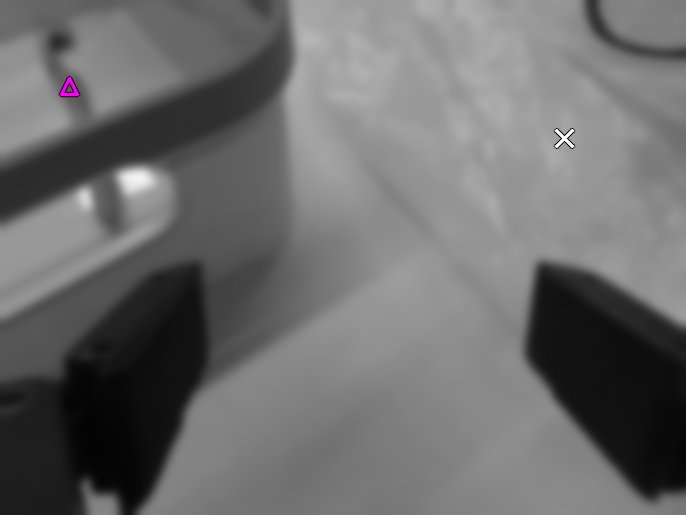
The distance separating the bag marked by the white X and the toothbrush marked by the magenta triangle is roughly 9.8 inches.
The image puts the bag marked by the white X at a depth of 8.6 inches.
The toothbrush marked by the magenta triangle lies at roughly 9.3 inches from the camera.
